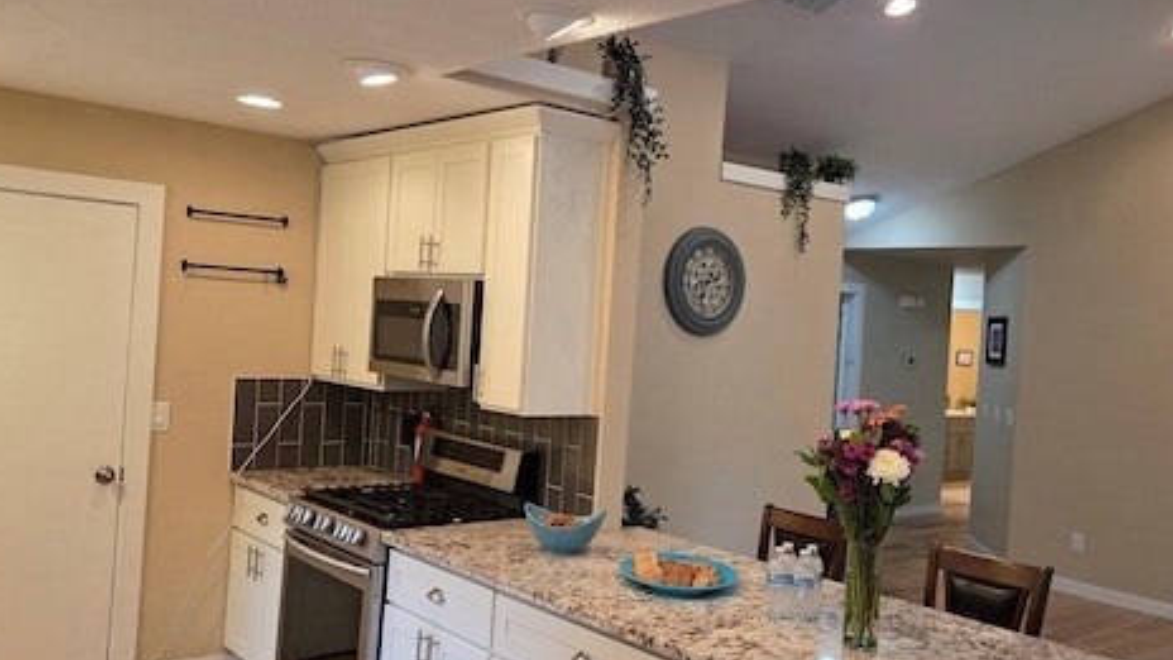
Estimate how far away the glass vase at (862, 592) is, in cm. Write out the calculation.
Opposite edges: (864, 538), (860, 649)
Physical size: about 24.9 cm
Size in the image = sqrt((864 - 860)^2 + (649 - 538)^2) = 111 px
Focal length: about 1020 px
Distance = focal length * physical size / size in the image = 1020 * 24.9 / 111 = 228.8 cm
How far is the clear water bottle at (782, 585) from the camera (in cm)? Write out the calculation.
Opposite edges: (782, 543), (777, 619)
Physical size: about 19.4 cm
Size in the image = sqrt((782 - 777)^2 + (619 - 543)^2) = 76 px
Distance = focal length * physical size / size in the image = 1020 * 19.4 / 76 = 260.4 cm
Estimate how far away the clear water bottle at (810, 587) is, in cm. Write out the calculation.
Opposite edges: (811, 544), (802, 622)
Physical size: about 19.6 cm
Size in the image = sqrt((811 - 802)^2 + (622 - 544)^2) = 79 px
Distance = focal length * physical size / size in the image = 1020 * 19.6 / 79 = 253.1 cm
